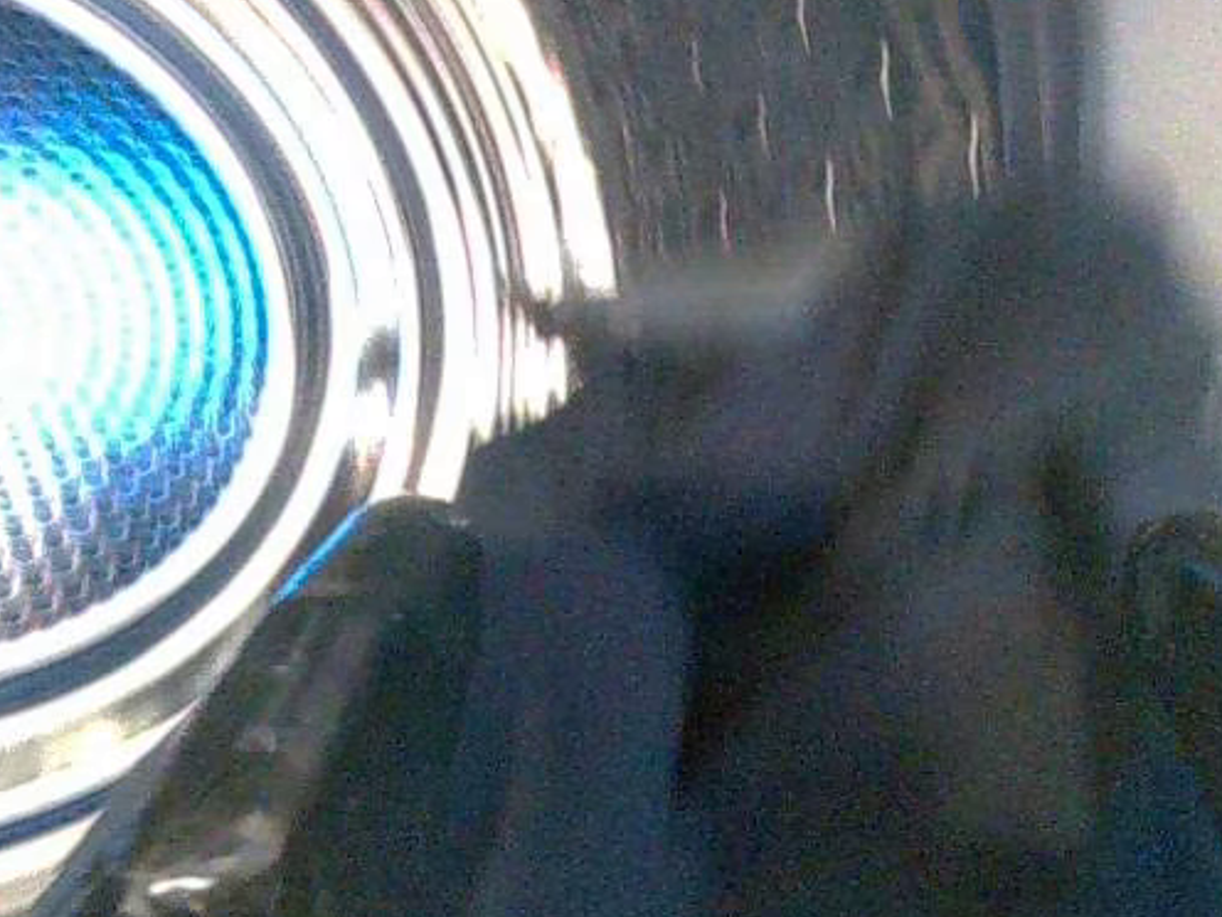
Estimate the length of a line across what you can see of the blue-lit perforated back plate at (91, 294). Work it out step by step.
Real size ≈ 25.6 cm
Opposite edges: (91, 52), (91, 605)
Size in the image = 605 − 52 = 553 px
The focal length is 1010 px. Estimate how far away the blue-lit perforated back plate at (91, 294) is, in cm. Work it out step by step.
Distance from the camera = focal length × real size ÷ size in the image = 1010 × 25.6 ÷ 553 = 46.8 cm
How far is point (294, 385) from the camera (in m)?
0.496
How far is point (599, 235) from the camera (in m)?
0.505
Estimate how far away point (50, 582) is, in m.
0.470
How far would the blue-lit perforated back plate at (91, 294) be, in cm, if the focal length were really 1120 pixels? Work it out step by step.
Distance from the camera = focal length × real size ÷ size in the image = 1120 × 25.6 ÷ 553 = 51.8 cm
